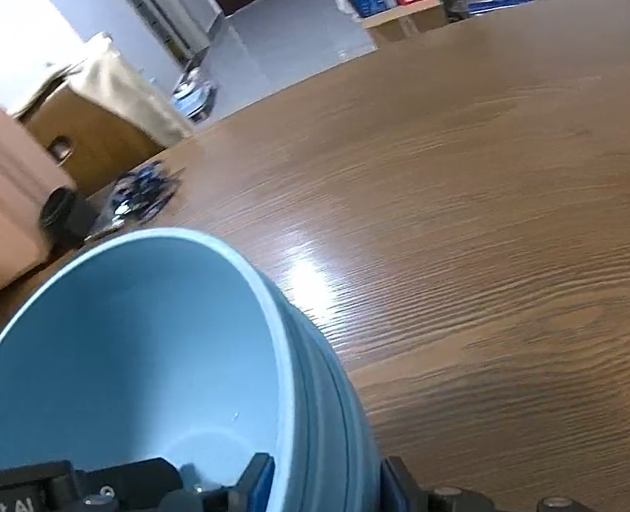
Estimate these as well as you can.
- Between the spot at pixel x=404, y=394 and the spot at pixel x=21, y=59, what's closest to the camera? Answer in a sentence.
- The nearer to the camera, of the spot at pixel x=404, y=394 and the spot at pixel x=21, y=59, is the spot at pixel x=404, y=394.
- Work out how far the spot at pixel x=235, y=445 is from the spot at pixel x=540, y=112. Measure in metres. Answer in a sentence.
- Taking depth into account, the spot at pixel x=235, y=445 and the spot at pixel x=540, y=112 are 0.349 meters apart.
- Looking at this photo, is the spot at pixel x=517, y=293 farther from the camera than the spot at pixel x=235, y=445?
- yes
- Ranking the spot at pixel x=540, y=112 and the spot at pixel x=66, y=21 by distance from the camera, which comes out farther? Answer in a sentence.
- Of the spot at pixel x=540, y=112 and the spot at pixel x=66, y=21, the one with the larger depth is the spot at pixel x=66, y=21.
